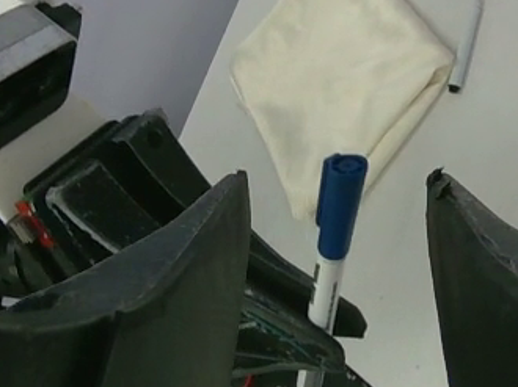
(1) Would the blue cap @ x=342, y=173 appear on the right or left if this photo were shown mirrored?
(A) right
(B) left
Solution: (B)
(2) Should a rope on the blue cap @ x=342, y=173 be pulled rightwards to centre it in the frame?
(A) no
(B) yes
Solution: (A)
